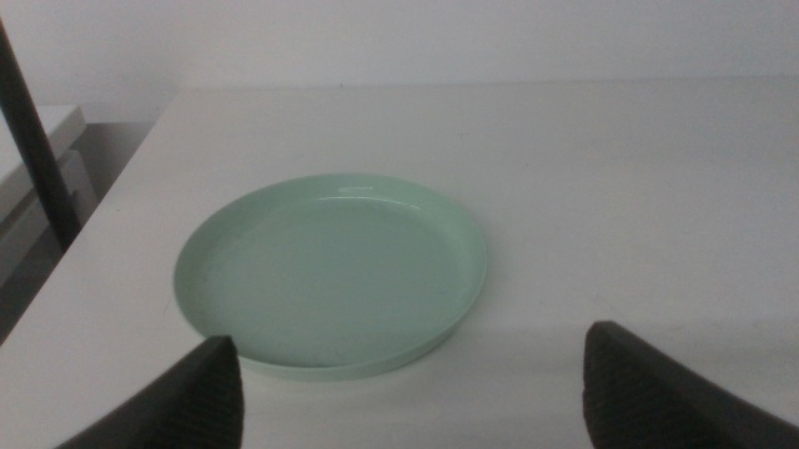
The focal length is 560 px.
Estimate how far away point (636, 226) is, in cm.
38.1
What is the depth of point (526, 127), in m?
0.515
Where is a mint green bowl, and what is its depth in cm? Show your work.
Position in the image: (332, 271)
Endpoints: (174, 276), (485, 276)
Size in pixels = 485 − 174 = 311 px
True size ≈ 17.6 cm
Distance from the camera = focal length × true size / size in pixels = 560 × 17.6 / 311 = 31.7 cm
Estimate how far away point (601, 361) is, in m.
0.108
